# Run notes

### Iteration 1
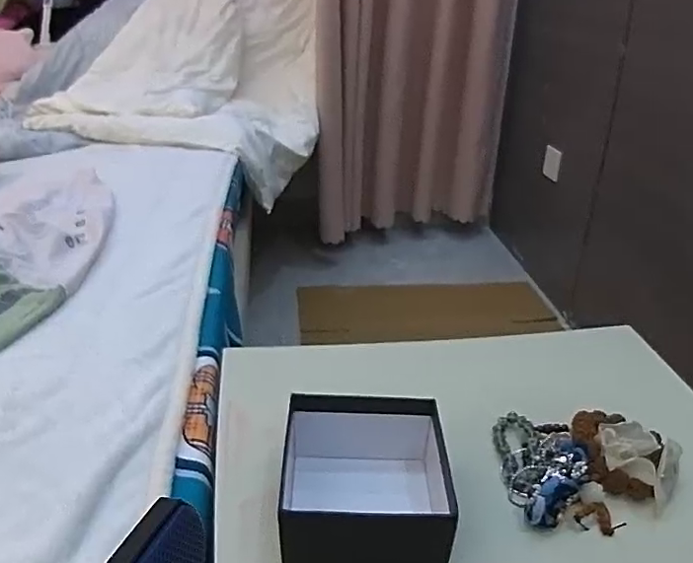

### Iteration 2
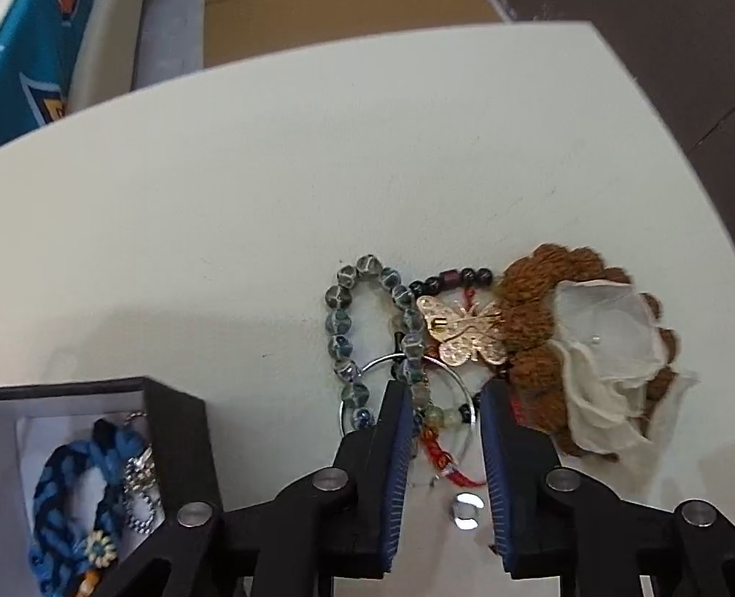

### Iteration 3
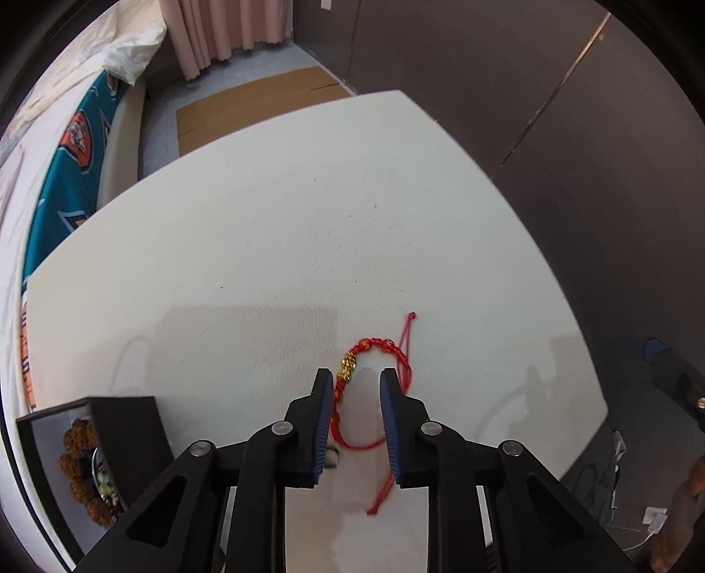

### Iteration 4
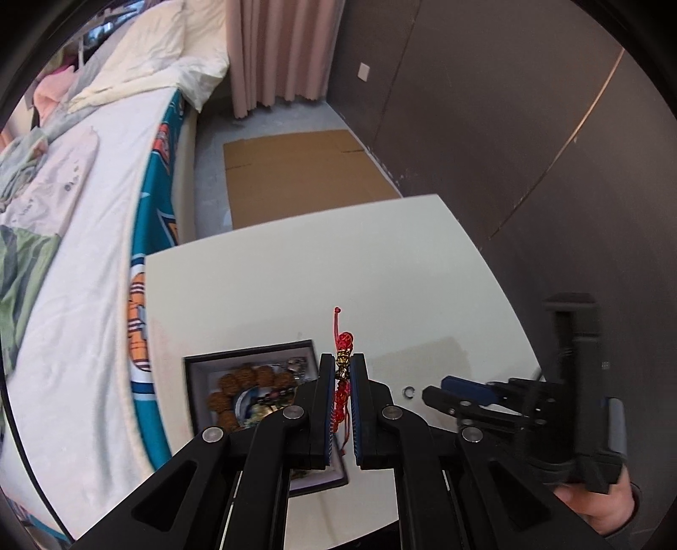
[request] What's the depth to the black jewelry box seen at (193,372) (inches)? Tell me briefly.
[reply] Approximately 6.9 in.
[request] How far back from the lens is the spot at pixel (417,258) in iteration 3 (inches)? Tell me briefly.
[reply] Close to 6.4 in.
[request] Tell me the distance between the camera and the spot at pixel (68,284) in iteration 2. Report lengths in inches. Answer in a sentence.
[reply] I'd say 6.9 in.
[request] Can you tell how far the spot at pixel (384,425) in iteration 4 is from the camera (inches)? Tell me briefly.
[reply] Estimated at 2.8 in.
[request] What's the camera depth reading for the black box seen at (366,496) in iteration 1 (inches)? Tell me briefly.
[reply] Estimated at 16.3 in.
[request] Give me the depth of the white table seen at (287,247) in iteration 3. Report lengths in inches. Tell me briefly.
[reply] Somewhere near 6.1 in.
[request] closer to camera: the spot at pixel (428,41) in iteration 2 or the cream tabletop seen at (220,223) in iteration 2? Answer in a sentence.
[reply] The nearer one is the cream tabletop seen at (220,223) in iteration 2.
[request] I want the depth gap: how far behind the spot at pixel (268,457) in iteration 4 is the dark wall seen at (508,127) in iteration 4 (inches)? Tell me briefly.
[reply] Close to 17.0 in.
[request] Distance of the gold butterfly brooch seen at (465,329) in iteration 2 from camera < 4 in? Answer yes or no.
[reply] No.
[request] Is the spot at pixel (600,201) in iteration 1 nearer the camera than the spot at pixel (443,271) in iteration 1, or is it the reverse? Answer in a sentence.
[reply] The spot at pixel (600,201) in iteration 1 is closer.
